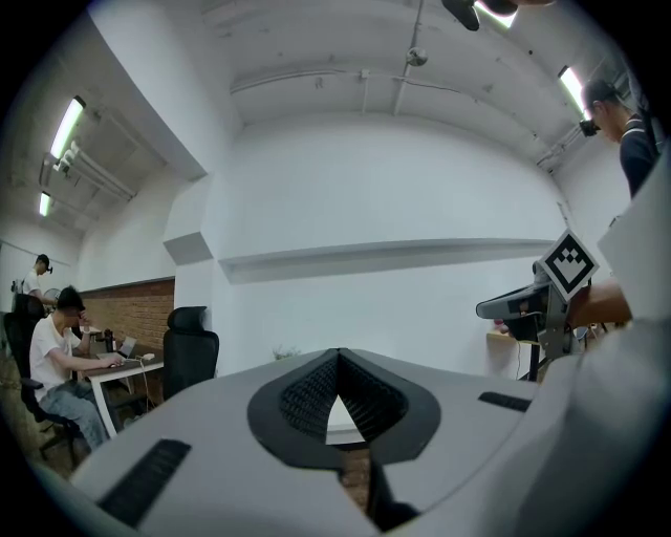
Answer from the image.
Estimate the distance between the camera and the surface at (261, 270). Tell me briefly.

The camera is 107.8 cm from the surface at (261, 270).

Depth estimate for the surface at (354, 234), please. Tell me briefly.

That's 94.8 cm.

Please report the distance between the lens and the surface at (309, 217). Tell me briefly.

98.1 cm from the camera.

Estimate the camera's range to the surface at (210, 190). Tell me briefly.

Roughly 87.4 cm from the viewpoint.

i need the depth for the surface at (236, 265)
Tell me briefly.

I'd say 108.6 cm.

The surface at (348, 213) closer than 65 cm to the lens? (Y/N)

N

